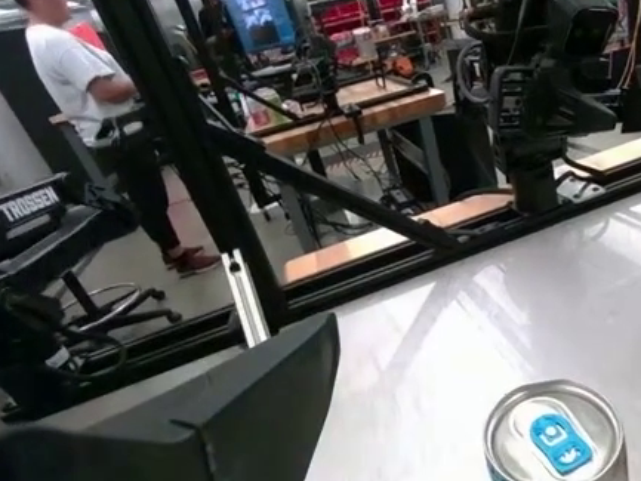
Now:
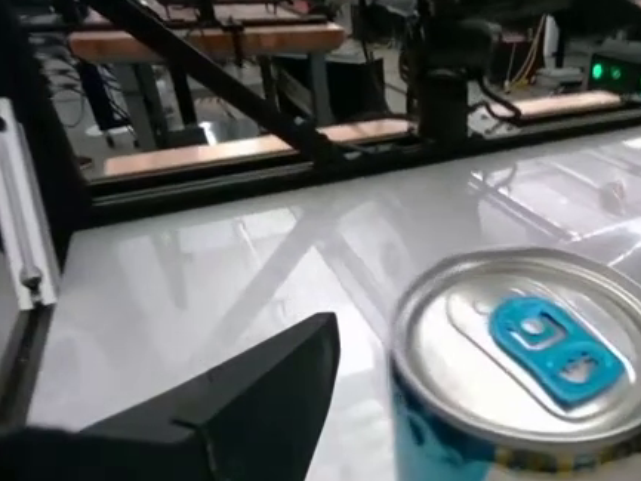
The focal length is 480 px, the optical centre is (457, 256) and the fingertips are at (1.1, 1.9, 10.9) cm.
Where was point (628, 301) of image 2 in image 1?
[602, 405]
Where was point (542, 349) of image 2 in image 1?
[553, 444]
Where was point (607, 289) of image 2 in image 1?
[593, 399]
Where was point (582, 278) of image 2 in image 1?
[580, 394]
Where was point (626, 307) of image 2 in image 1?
[602, 408]
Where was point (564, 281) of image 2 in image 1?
[571, 397]
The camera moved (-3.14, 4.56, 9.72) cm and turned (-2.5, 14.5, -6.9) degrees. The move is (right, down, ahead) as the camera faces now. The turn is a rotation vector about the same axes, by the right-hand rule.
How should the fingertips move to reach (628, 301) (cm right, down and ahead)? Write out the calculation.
In image 1: (602, 405)
Lens distortion: small
Without the rotation = (602, 405) rotated by (2.5, -14.5, 6.9) degrees = (459, 386)
Parallax in x = 459 - 628 = -169 px
Pixels from centre = 459 - 457 = 2 px
Depth = (focal length * move right - pixels from centre * move ahead) / parallax = (480 * (-3.14) - 2 * 9.72) / (-169) = (-1507.2 - 19.44) / (-169) = -1526.64 / (-169) = 9.0 cm
Right of the camera = (x - centre x) * depth / focal length = (628 - 457) * 9.0 / 480 = 3.2 cm
Down from the camera = (y - centre y) * depth / focal length = (301 - 256) * 9.0 / 480 = 0.8 cm
From the fingertips = (right, down, depth) - fingertips = (3.2, 0.8, 9.0) - (1.1, 1.9, 10.9) = (2.1, -1.1, -1.9) cm
Would closing now pinch that exact spot? maybe
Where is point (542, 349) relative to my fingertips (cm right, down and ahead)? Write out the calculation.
In image 1: (553, 444)
Lens distortion: small
Without the rotation = (553, 444) rotated by (2.5, -14.5, 6.9) degrees = (409, 421)
Parallax in x = 409 - 542 = -133 px
Pixels from centre = 409 - 457 = -48 px
Depth = (focal length * move right - pixels from centre * move ahead) / parallax = (480 * (-3.14) - (-48) * 9.72) / (-133) = (-1507.2 - (-466.56)) / (-133) = -1040.64 / (-133) = 7.8 cm
Right of the camera = (x - centre x) * depth / focal length = (542 - 457) * 7.8 / 480 = 1.4 cm
Down from the camera = (y - centre y) * depth / focal length = (349 - 256) * 7.8 / 480 = 1.5 cm
From the fingertips = (right, down, depth) - fingertips = (1.4, 1.5, 7.8) - (1.1, 1.9, 10.9) = (0.3, -0.4, -3.1) cm
Would closing now pinch that exact spot? maybe
